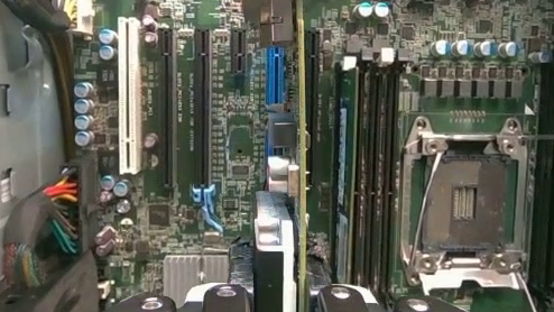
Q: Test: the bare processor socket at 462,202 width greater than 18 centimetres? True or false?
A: False
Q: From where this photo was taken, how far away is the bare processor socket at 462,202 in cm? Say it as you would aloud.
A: Twenty-six centimetres
